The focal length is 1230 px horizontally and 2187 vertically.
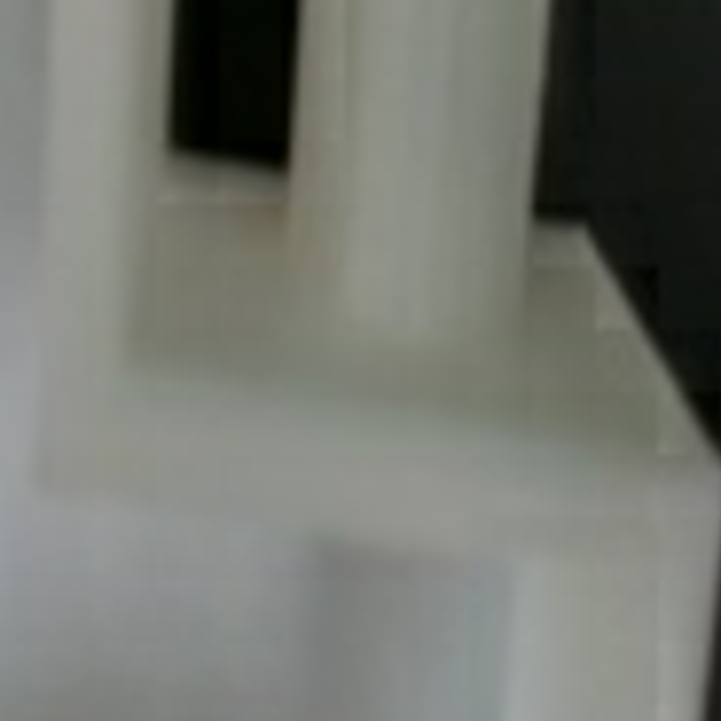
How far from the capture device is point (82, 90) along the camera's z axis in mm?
61

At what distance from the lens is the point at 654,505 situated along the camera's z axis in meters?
0.064

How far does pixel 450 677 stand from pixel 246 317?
31 millimetres

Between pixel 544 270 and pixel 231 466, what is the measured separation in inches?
1.19

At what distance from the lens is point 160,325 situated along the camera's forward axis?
0.222ft

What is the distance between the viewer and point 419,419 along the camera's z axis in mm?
65

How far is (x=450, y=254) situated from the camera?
0.235ft

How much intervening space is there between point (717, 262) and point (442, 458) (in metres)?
0.037

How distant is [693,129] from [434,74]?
28 millimetres

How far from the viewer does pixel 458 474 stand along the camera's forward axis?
0.064m

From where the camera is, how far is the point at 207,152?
0.287 ft

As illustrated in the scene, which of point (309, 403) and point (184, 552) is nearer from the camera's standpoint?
point (309, 403)

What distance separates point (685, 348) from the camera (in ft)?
0.305

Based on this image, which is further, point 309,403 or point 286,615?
point 286,615

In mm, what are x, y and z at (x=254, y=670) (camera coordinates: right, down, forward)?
(-8, 13, 92)

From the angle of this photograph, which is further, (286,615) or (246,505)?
(286,615)

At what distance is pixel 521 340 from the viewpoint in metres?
0.074

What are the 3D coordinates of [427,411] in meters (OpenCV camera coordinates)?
(0.004, 0.002, 0.065)

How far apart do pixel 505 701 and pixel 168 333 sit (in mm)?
38

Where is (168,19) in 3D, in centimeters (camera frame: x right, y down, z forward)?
(-1.3, -1.3, 8.6)
